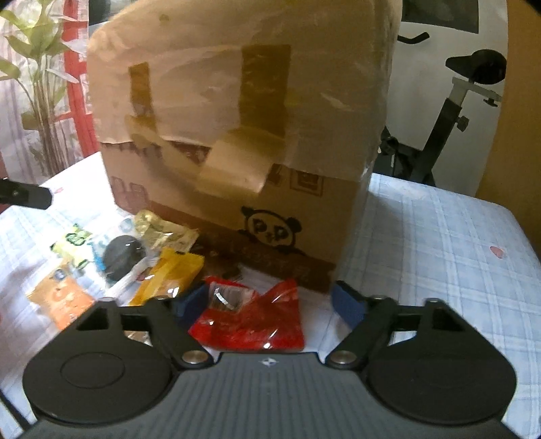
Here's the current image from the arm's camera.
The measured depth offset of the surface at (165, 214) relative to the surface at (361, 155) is 11.3 centimeters.
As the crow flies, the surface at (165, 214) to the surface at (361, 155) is 19.1 centimeters.
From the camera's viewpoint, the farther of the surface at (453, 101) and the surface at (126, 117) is the surface at (453, 101).
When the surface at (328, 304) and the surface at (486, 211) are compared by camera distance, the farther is the surface at (486, 211).
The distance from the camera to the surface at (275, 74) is 11.7 centimeters.
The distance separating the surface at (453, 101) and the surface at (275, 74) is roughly 83.2 centimeters.
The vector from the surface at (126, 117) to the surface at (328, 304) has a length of 23.6 centimeters.
